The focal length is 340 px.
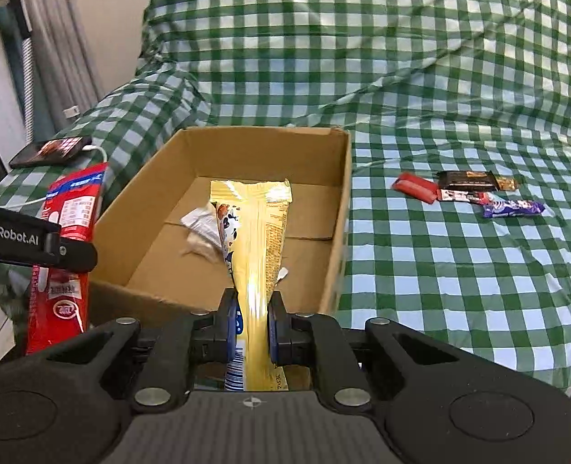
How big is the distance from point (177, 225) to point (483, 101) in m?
0.71

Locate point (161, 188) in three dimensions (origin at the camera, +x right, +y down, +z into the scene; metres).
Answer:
(-0.188, -0.067, 0.494)

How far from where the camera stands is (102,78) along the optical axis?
101.7 cm

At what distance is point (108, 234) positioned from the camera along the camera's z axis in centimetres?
37.9

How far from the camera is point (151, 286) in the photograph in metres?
0.41

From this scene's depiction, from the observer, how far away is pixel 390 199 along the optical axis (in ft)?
1.83

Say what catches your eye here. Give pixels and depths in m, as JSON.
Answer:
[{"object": "yellow snack packet", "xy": [256, 241], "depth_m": 0.136}]

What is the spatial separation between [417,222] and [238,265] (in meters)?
0.44

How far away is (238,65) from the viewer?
73.6cm

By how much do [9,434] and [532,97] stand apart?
0.94 meters

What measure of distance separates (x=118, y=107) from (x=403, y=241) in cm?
57.8

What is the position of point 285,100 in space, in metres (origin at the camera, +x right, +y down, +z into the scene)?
(0.005, -0.305, 0.752)

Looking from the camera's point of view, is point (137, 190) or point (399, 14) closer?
point (137, 190)

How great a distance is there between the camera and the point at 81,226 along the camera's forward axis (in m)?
0.19

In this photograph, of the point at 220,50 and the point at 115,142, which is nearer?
the point at 115,142

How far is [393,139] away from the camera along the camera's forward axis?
27.36 inches

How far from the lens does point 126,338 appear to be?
75 mm
